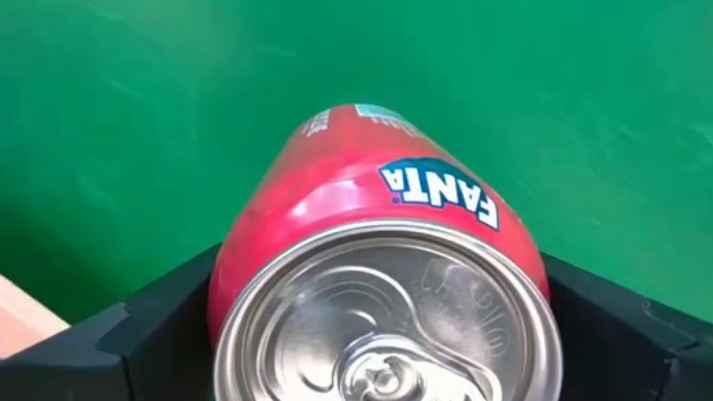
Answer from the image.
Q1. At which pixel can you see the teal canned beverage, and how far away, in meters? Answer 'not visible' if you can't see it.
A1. not visible

